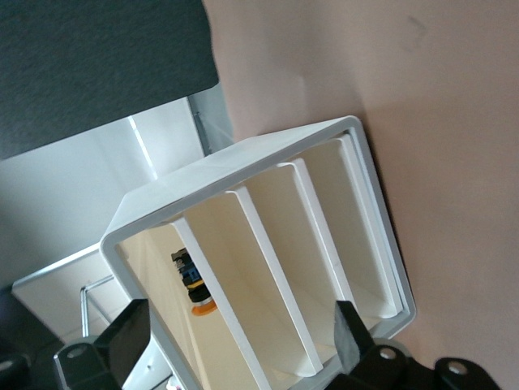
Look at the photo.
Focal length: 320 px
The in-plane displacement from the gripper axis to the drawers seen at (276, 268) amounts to 2.5 cm right and 2.7 cm down.
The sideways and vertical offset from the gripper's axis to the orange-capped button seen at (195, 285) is 6.4 cm left and 5.0 cm down.
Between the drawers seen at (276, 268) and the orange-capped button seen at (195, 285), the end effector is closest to the drawers.
